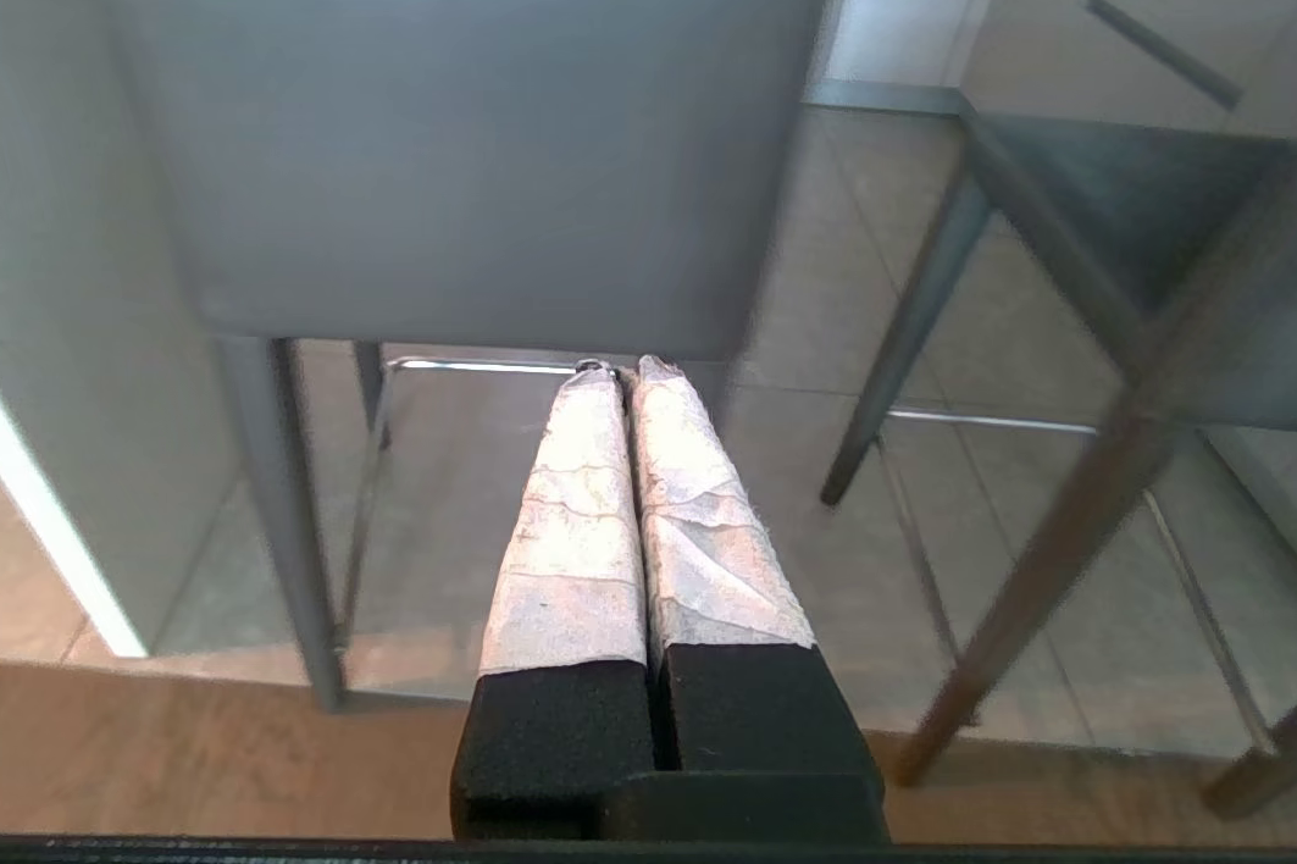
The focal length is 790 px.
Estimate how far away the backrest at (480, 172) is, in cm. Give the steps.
Actual span ~ 33.5 cm
Opposite edges: (167, 172), (782, 172)
Span in the image = 782 - 167 = 615 px
Distance from the camera = focal length * actual span / span in the image = 790 * 33.5 / 615 = 43.0 cm
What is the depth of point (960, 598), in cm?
102.6
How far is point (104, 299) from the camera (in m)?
0.763
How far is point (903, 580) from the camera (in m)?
1.041
